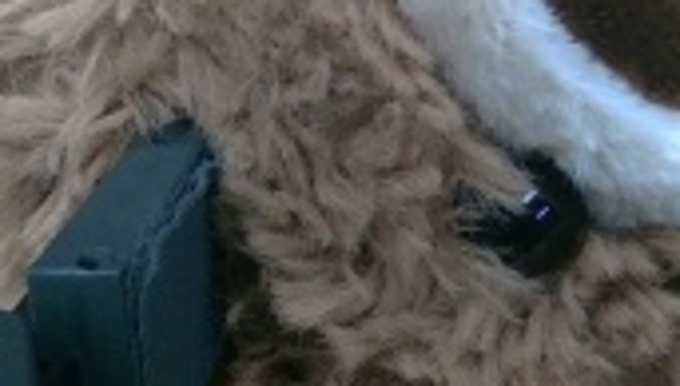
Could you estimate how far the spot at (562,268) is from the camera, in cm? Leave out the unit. 9
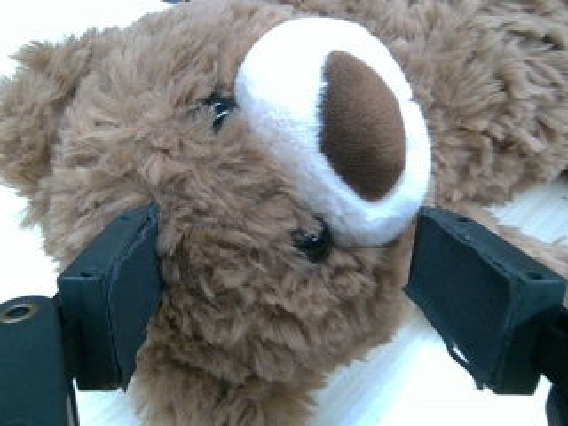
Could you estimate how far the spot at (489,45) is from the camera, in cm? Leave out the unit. 14
